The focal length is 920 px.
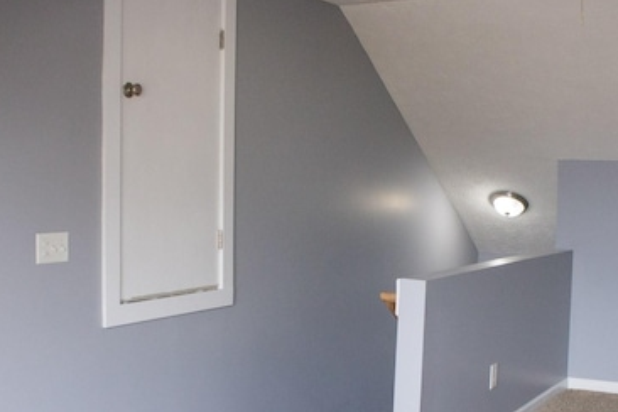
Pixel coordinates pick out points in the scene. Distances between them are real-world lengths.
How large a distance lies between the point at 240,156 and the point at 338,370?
1.45 meters

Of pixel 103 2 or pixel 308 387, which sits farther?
pixel 308 387

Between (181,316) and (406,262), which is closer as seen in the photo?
(181,316)

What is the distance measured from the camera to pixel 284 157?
174 inches

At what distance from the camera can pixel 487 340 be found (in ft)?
13.4

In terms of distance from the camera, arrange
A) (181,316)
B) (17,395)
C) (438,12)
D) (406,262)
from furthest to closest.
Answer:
(406,262) → (438,12) → (181,316) → (17,395)

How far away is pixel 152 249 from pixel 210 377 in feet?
2.24

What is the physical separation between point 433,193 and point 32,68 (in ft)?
10.8

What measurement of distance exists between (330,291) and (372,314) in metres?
0.51

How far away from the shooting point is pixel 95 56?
337 centimetres

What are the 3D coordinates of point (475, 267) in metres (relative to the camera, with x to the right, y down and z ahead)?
(0.72, 0.27, 3.96)

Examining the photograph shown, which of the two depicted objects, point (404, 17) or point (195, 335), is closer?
point (195, 335)

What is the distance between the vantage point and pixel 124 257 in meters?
3.48

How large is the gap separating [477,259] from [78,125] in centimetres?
398

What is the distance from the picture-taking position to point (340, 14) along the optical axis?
481cm

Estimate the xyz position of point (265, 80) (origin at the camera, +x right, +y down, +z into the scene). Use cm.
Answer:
(-20, -58, 428)

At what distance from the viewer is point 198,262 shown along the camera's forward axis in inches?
152

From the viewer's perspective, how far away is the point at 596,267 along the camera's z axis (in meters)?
5.24

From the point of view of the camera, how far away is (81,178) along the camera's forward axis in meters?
3.31

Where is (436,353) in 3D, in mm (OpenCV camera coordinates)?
(506, 586, 3599)

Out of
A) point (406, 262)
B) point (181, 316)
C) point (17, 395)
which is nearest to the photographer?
point (17, 395)

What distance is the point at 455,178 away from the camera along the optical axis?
232 inches

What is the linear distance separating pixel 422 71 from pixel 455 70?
0.20m
